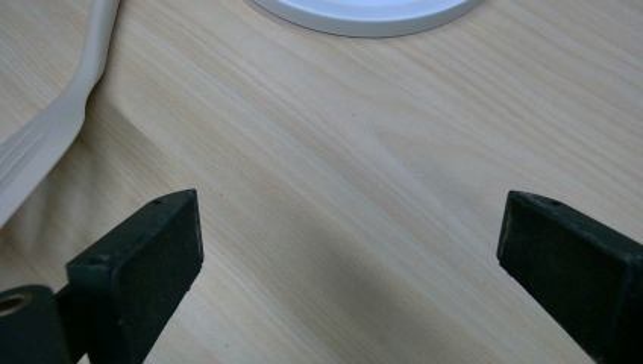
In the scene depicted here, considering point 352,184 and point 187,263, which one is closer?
point 187,263

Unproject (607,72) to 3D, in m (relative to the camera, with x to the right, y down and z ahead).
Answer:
(0.164, -0.063, 0.187)

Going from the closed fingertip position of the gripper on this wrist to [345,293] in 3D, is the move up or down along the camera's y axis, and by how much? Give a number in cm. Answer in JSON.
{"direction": "down", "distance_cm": 4.5}

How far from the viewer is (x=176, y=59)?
7.41 inches

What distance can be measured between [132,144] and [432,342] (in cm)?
17.7

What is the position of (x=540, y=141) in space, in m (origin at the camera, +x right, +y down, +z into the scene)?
(0.117, -0.021, 0.175)

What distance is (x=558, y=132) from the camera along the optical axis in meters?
0.176

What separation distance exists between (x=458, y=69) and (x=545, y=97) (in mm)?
50

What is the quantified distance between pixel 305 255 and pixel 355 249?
0.024m

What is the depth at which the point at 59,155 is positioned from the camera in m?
0.154

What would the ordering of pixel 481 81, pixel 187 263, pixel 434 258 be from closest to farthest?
1. pixel 187 263
2. pixel 434 258
3. pixel 481 81

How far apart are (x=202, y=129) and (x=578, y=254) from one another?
0.165 m

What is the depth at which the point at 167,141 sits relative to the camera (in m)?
0.174

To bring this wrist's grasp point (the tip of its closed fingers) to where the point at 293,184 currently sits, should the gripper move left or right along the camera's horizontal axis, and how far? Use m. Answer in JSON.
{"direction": "left", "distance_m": 0.023}

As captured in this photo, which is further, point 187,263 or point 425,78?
point 425,78

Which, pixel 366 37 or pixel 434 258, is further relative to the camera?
pixel 366 37

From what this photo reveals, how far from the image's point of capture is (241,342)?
0.484ft

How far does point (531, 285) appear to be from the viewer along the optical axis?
0.280ft

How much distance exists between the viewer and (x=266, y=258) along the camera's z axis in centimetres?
15.7

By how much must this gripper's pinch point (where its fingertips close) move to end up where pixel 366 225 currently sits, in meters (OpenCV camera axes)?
(0.013, 0.015, 0.050)

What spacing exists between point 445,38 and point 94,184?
20.9 cm

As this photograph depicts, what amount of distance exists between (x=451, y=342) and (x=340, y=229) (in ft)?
0.231

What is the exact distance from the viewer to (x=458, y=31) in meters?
0.195

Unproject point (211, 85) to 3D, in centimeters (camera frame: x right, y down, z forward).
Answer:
(-6.1, -5.3, 18.3)

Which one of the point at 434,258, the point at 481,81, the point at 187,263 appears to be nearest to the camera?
the point at 187,263

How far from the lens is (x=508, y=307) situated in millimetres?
151

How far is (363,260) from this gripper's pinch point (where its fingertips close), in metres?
0.056
